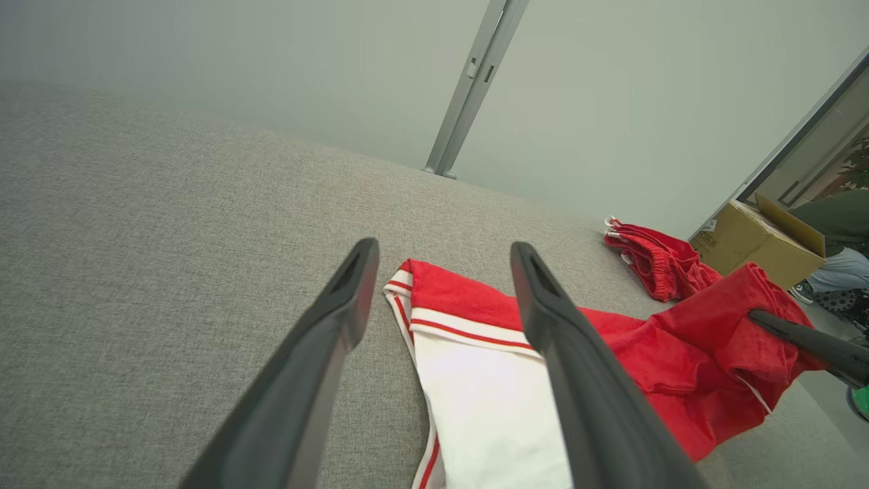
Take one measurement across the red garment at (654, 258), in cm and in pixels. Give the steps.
True span ≈ 6.3 cm
Endpoints: (638, 275), (675, 238)
Apparent span = sqrt((675 - 638)^2 + (275 - 238)^2) = 52 px
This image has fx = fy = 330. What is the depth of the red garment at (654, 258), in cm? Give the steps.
Distance = focal length * true span / apparent span = 330 * 6.3 / 52 = 40.0 cm
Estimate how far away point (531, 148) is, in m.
0.790
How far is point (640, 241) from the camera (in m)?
0.420
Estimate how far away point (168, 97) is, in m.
0.544
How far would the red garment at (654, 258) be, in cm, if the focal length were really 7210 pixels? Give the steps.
Distance = focal length * true span / apparent span = 7210 * 6.3 / 52 = 873.5 cm
